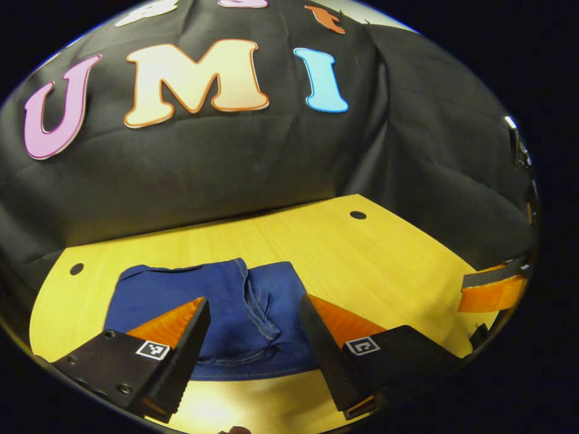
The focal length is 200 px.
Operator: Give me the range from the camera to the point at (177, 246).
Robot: Around 38 cm.
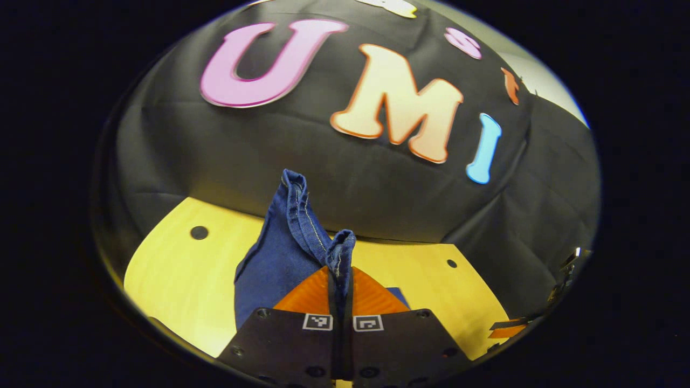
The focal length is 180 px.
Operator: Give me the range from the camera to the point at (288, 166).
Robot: Around 39 cm.
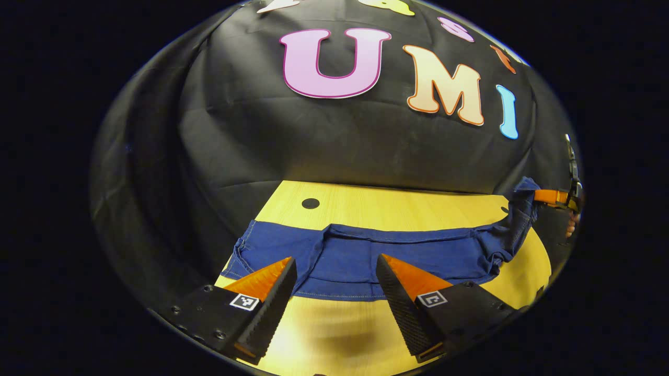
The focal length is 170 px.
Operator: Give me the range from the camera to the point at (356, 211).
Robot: Around 44 cm.
